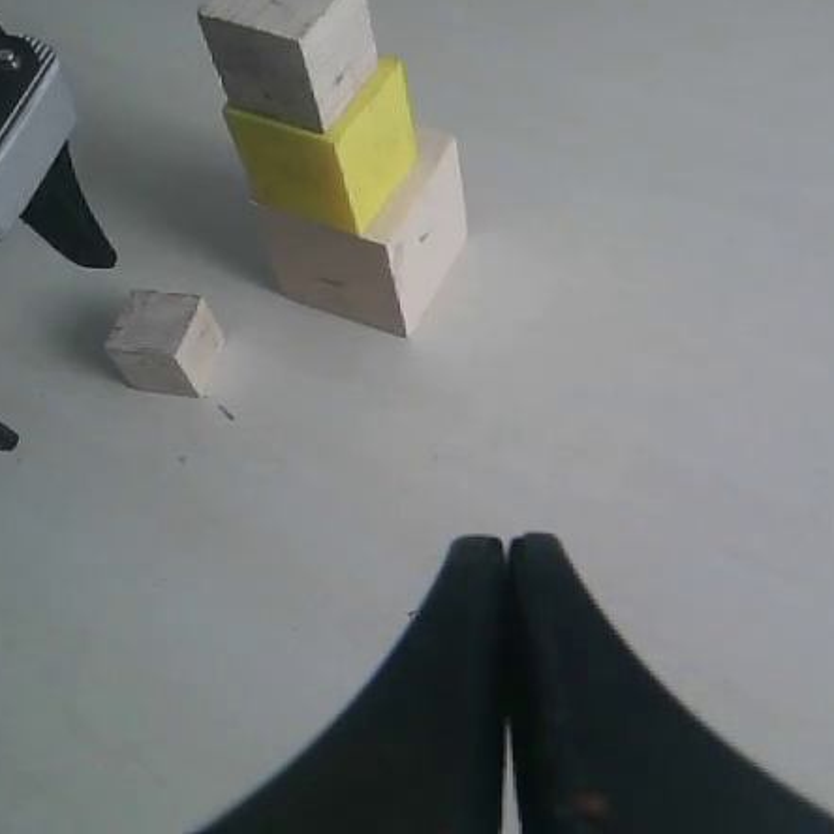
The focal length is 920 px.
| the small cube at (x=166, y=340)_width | 5.7 centimetres. |
